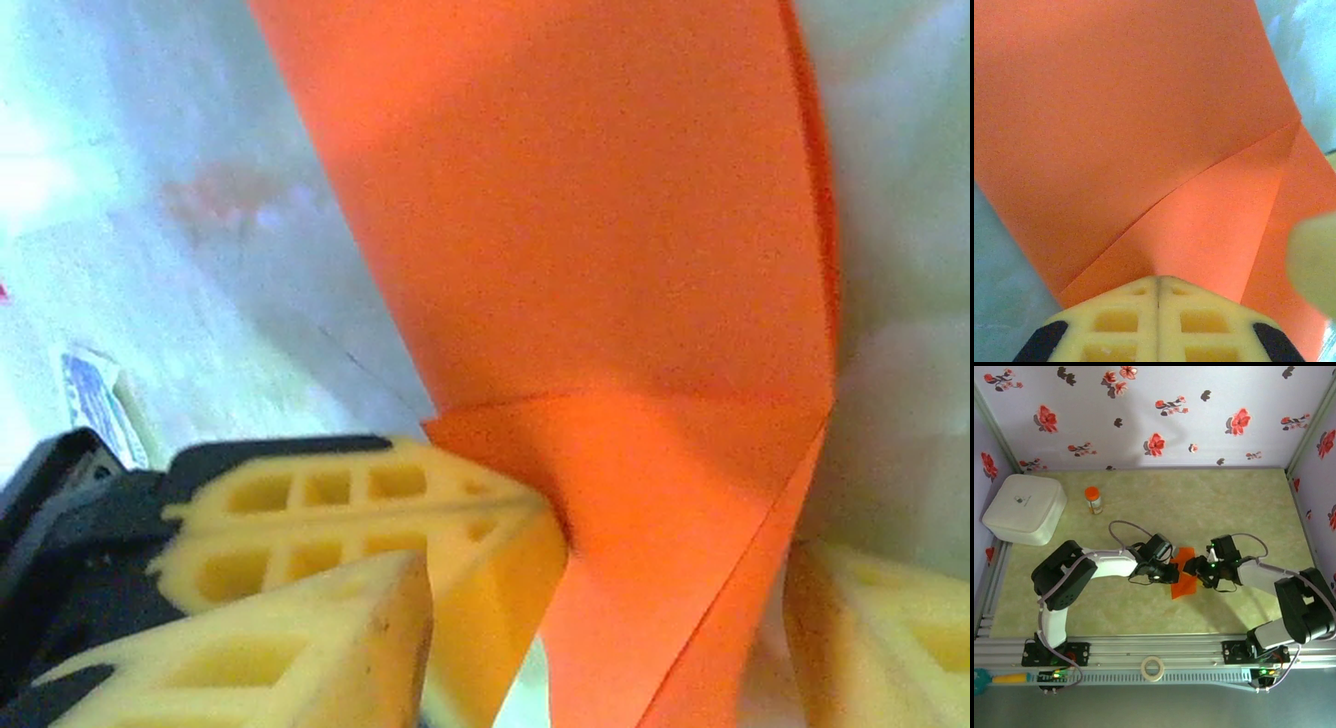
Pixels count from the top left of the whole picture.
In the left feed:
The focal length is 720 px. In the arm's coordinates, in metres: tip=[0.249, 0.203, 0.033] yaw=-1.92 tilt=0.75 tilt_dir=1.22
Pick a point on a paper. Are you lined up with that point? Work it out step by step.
Paper: pixel (590, 228)
Spot straight below the gripper: (693, 506)
Error right in the picture ~ -0.020 m
Error up in the picture ~ 0.038 m
Picture right, in the arm's axes = (cos(yaw), sin(yaw)) = (cos(-1.92), sin(-1.92)) = (-0.342, -0.940)
Picture up, in the arm's axes = (-sin(yaw), cos(yaw)) = (0.940, -0.342)
Move = error right * picture right + error up * picture up = -0.020 * (-0.342, -0.940) + 0.038 * (0.940, -0.342) = (0.043, 0.006) m
New position = tip + move = (0.249, 0.203) + (0.043, 0.006) = (0.292, 0.209) m
Distance to move = sqrt(0.043**2 + 0.006**2) = 0.043 m
Lined up (within 0.02 m)? 0.043 >= 0.02, so no
